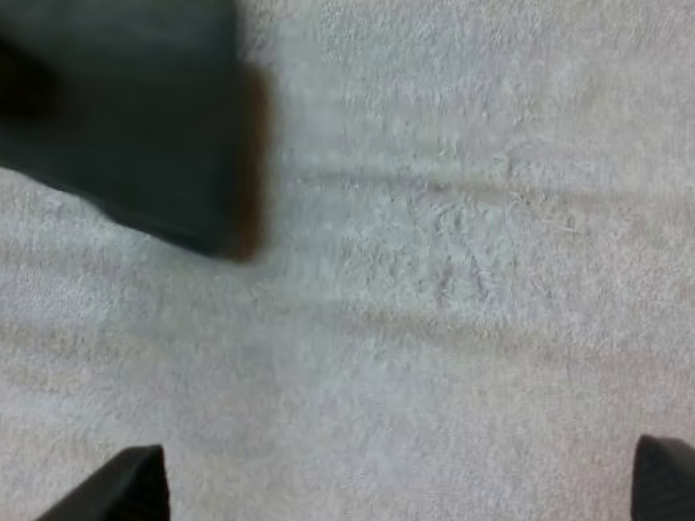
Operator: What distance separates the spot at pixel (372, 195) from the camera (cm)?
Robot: 42.2
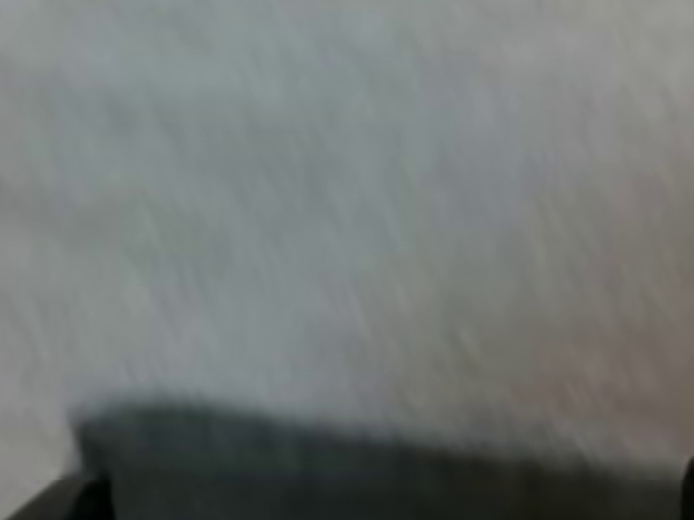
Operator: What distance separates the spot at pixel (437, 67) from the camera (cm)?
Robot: 33.2
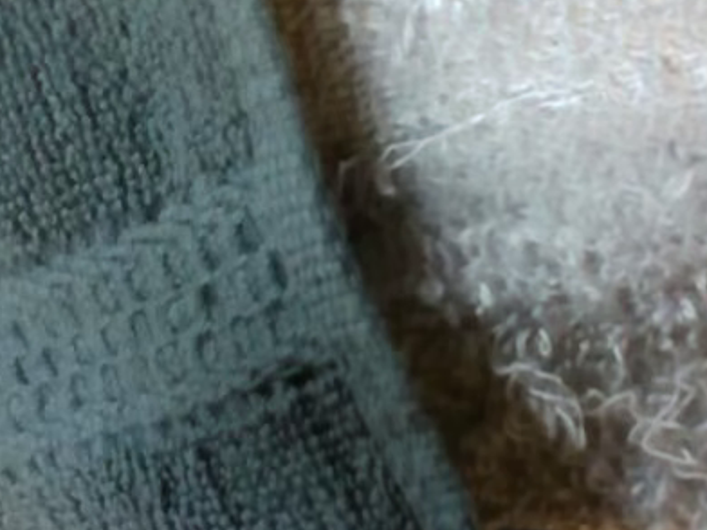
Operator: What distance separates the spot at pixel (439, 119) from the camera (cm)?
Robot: 13.0
